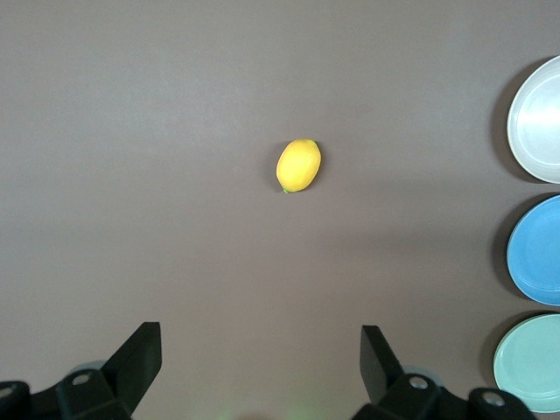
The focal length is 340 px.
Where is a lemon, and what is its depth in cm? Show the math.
Location: (300, 157)
Opposite edges: (298, 139), (298, 190)
Span in the image = 190 - 139 = 51 px
True span ≈ 7.9 cm
Distance = focal length * true span / span in the image = 340 * 7.9 / 51 = 52.7 cm
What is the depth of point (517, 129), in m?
0.530
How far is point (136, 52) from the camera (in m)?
0.547
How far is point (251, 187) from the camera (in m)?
0.585
